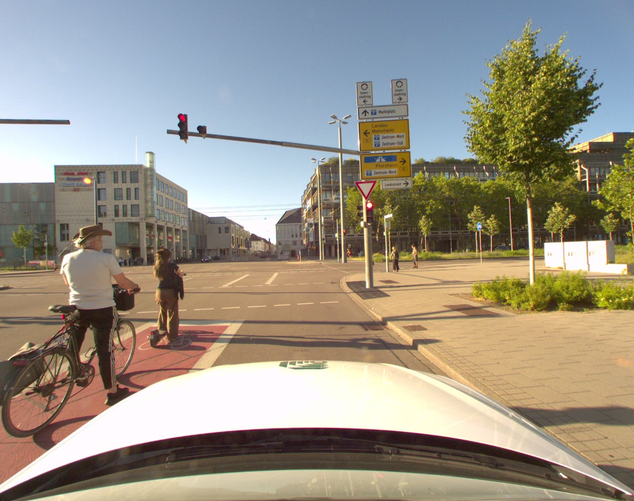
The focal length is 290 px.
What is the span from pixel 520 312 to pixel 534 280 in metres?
1.86

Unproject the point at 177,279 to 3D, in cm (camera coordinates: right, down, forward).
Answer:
(-242, 49, 495)

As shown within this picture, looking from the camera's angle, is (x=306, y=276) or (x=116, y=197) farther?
(x=116, y=197)

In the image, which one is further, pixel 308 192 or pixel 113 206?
pixel 308 192

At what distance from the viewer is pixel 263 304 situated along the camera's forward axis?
8305mm

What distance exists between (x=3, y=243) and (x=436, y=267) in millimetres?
79923

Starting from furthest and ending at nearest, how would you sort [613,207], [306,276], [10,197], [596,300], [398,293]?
[10,197] > [613,207] > [306,276] > [398,293] > [596,300]

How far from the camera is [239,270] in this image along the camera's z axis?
896 inches

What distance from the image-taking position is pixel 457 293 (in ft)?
29.9

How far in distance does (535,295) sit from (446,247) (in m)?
73.2

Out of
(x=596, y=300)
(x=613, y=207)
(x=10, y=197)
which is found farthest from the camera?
(x=10, y=197)

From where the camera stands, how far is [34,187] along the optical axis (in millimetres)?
56679

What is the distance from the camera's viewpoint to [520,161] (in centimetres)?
752

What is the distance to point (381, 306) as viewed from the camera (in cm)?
772

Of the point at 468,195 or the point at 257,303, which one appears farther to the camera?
the point at 468,195

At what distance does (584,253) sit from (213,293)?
17322 millimetres

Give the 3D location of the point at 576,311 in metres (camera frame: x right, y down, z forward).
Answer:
(5.14, 1.19, 6.20)

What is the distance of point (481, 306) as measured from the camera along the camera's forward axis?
6991 mm

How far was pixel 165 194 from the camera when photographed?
70674 mm

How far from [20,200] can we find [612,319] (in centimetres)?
8371

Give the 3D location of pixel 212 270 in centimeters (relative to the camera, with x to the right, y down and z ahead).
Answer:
(-891, 168, 2434)

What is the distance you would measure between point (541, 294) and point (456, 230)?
71.0 meters

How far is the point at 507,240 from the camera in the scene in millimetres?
73562
